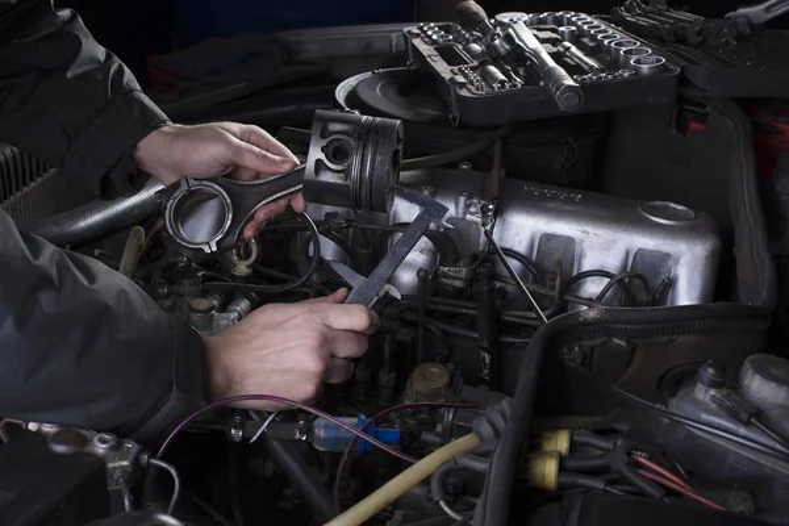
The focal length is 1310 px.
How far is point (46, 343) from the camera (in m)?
1.230
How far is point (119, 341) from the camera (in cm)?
126.4
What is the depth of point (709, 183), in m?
1.781
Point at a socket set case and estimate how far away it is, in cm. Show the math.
Pixel: (518, 75)
Edge pixels: (410, 59), (679, 70)
Apparent size = √((679 - 410)² + (70 - 59)²) = 269 px
Real size ≈ 35.0 cm
Depth = focal length × real size / apparent size = 1310 × 35.0 / 269 = 170.4 cm
